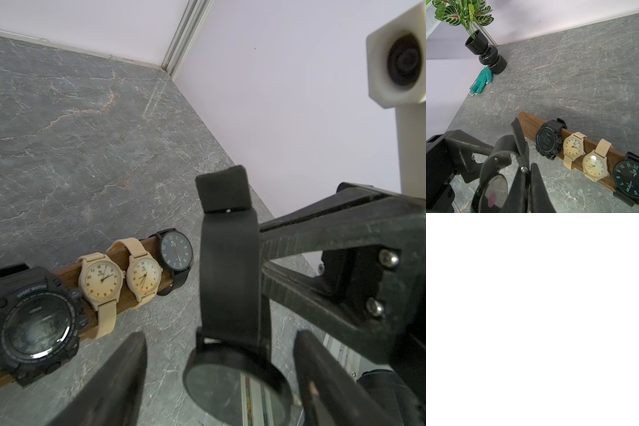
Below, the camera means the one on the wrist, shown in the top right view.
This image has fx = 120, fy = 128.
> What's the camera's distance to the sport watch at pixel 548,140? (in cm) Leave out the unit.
21.8
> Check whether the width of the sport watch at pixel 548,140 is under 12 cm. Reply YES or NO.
YES
